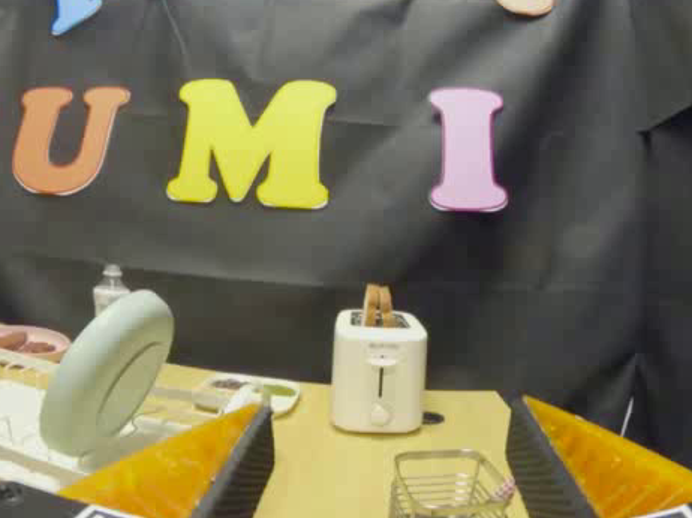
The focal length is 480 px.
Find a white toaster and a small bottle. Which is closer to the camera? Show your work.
White toaster: at (379, 354), depth ≈ 59.4 cm
Small bottle: at (107, 286), depth ≈ 67.2 cm
Comparison: 59.4 < 67.2
Closer to the camera: white toaster
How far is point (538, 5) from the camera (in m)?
1.05
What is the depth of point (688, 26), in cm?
76.8
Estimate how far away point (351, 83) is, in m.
1.01
